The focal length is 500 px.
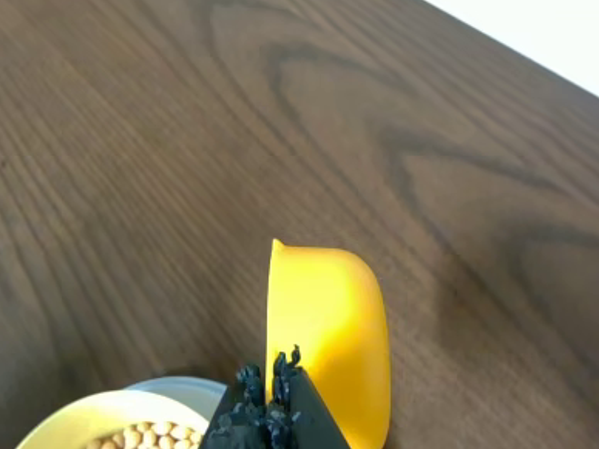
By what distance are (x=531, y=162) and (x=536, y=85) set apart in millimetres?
57

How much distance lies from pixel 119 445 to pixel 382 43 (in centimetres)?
30.5

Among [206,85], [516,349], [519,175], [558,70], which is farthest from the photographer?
[206,85]

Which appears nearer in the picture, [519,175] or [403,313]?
[403,313]

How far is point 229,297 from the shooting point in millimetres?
302

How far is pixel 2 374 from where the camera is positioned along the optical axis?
0.981 feet

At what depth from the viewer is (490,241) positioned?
29.7 cm

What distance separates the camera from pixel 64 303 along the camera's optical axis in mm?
313

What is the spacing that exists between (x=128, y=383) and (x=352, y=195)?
17.8 centimetres

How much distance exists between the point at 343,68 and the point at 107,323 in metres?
0.236

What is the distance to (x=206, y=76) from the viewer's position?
1.225 ft

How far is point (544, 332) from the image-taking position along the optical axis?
274 mm

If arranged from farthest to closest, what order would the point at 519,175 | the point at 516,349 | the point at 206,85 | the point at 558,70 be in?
the point at 206,85, the point at 558,70, the point at 519,175, the point at 516,349

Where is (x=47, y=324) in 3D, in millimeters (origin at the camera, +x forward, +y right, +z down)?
(309, -163, 65)

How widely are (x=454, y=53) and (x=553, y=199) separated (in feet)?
0.397

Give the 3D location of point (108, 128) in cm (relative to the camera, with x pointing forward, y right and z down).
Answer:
(36.6, -14.4, -7.2)

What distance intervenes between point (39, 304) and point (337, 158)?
218mm

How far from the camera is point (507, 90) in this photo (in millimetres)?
336

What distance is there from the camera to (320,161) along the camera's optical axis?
13.07 inches

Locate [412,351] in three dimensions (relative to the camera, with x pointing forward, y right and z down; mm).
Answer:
(277, 61, 69)

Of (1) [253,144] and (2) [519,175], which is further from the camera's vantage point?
(1) [253,144]

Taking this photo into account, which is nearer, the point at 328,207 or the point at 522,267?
the point at 522,267

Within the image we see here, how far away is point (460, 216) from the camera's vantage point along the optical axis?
1.001 ft
